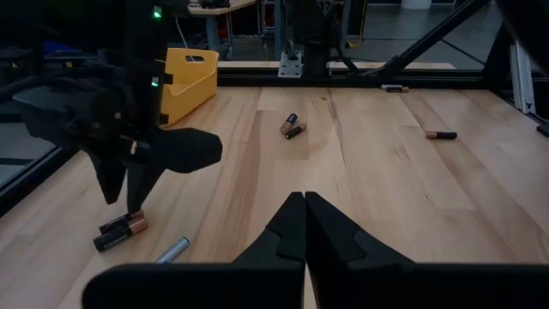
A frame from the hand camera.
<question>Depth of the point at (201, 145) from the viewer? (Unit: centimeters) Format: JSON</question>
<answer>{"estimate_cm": 24}</answer>
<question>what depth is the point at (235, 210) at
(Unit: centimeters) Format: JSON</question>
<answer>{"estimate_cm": 31}</answer>
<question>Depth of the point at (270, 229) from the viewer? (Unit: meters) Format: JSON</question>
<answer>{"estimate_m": 0.07}</answer>
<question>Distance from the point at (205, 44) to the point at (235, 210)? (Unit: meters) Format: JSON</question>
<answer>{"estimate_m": 2.89}</answer>
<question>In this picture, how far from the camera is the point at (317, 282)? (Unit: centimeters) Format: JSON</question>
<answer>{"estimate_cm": 8}</answer>
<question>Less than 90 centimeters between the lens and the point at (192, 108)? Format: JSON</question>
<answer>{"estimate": true}</answer>
